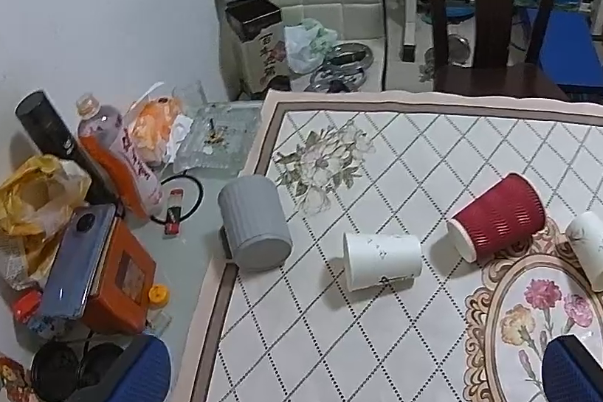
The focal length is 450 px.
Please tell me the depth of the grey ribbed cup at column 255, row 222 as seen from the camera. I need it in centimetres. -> 55.0 centimetres.
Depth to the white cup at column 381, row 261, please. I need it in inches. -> 20.6 inches.
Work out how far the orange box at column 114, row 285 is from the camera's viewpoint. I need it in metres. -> 0.495 metres.
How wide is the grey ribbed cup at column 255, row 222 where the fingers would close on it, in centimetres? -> 8.5 centimetres.
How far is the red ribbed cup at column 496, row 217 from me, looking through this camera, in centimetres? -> 53.4 centimetres.
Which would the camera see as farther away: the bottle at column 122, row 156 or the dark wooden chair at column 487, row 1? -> The dark wooden chair.
